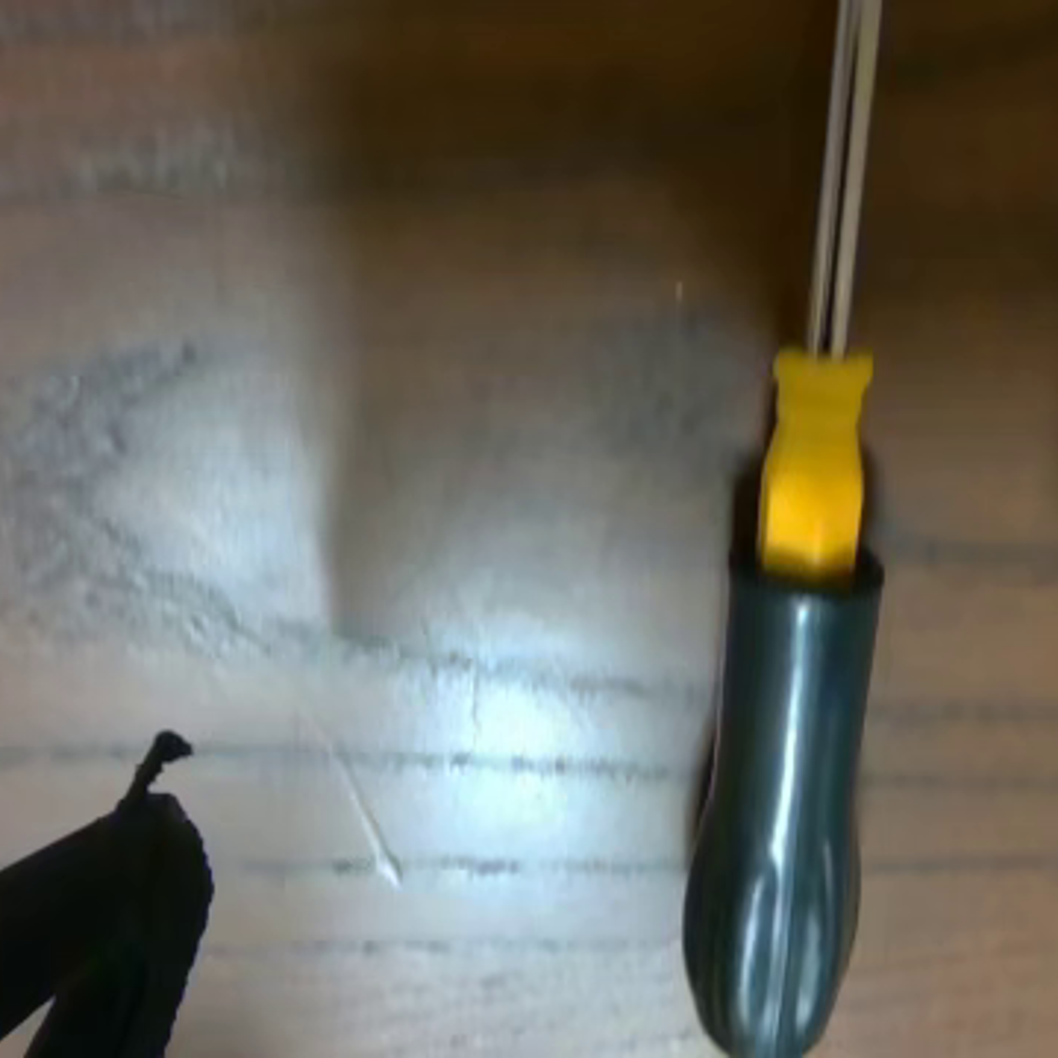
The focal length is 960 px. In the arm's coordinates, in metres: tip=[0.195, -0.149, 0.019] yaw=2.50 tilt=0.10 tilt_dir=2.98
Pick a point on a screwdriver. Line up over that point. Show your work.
Screwdriver: pixel (768, 921)
Where the gripper would land: (629, 690)
Gap right in the picture: about 0.017 m
Gap up in the picture: about -0.024 m
Picture right, in the arm's axes = (cos(yaw), sin(yaw)) = (cos(2.50), sin(2.50)) = (-0.801, 0.598)
Picture up, in the arm's axes = (-sin(yaw), cos(yaw)) = (-0.598, -0.801)
Move = gap right * picture right + gap up * picture up = 0.017 * (-0.801, 0.598) + (-0.024) * (-0.598, -0.801) = (0.001, 0.029) m
Target = tip + move = (0.195, -0.149) + (0.001, 0.029) = (0.196, -0.120) m
Distance to move = sqrt(0.001^2 + 0.029^2) = 0.029 m
Lined up before moving (within 0.02 m)? 0.029 >= 0.02, so no
